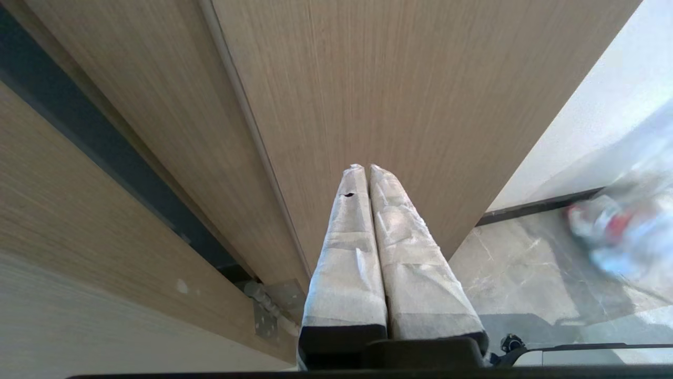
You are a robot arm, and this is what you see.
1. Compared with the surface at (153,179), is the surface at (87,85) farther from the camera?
no
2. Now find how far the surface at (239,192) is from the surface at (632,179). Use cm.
93.3 cm
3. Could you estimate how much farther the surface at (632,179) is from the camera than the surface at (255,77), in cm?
64.9 cm
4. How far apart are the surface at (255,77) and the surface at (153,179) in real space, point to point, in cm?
13.9 cm
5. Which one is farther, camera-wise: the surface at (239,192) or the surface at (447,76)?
the surface at (239,192)
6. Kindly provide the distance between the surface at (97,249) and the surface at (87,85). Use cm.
8.3 cm
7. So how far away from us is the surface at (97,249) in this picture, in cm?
17.6 cm
